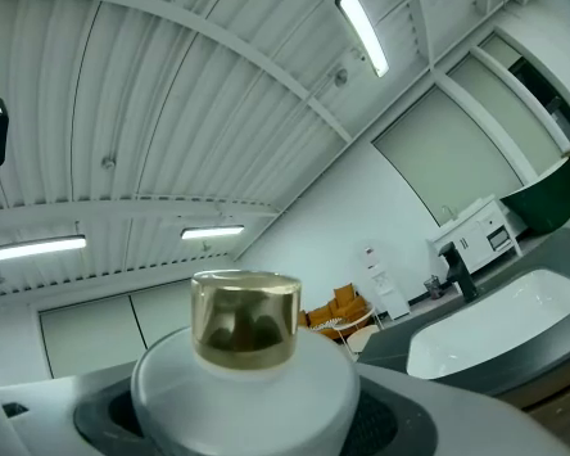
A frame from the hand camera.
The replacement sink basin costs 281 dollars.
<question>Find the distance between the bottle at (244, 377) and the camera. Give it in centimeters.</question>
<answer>6 centimetres</answer>
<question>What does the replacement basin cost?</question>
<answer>281 dollars</answer>
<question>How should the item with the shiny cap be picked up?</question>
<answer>Gently, around its rounded body.</answer>
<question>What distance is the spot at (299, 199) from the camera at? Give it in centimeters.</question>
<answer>406 centimetres</answer>
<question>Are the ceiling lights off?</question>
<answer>No, they're on.</answer>
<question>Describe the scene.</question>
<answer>A tilted, wide-angle view shows a large room with pale walls and a white ribbed ceiling with bright strip lights. A rounded whitish container with a gold cap is close to the camera, and a white sink basin set in a dark counter is on the right. Orange-brown seating and white furniture stand farther back.</answer>
